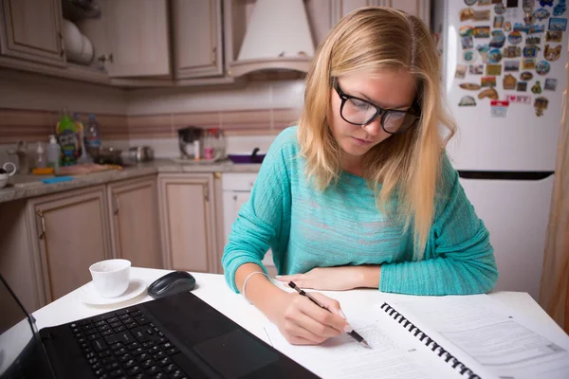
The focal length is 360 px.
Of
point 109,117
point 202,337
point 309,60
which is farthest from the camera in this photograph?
point 109,117

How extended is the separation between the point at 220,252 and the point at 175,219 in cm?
39

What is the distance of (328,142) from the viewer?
89 centimetres

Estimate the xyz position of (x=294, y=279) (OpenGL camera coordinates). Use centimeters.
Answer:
(2, -20, -80)

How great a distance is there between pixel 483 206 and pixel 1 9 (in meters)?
2.61

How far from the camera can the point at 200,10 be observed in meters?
2.51

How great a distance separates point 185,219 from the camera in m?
2.51

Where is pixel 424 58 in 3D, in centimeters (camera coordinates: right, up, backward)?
(29, 27, -75)

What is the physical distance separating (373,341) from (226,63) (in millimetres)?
2384

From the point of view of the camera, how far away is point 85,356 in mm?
506

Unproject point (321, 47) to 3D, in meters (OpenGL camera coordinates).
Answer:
(0.08, 0.33, -0.83)

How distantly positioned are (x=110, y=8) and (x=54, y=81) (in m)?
0.69

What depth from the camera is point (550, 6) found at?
1.86 m

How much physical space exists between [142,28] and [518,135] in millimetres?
2449

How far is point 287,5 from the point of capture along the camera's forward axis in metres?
2.46

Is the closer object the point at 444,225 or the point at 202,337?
the point at 202,337

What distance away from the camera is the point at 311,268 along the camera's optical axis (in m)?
0.94

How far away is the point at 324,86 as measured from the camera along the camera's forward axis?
794mm

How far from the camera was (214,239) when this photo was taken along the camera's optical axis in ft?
8.17

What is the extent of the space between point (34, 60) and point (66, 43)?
17.2 inches

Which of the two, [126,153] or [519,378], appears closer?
[519,378]

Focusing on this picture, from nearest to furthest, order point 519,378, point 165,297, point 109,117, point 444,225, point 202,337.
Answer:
point 519,378 < point 202,337 < point 165,297 < point 444,225 < point 109,117

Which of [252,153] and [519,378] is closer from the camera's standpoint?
[519,378]
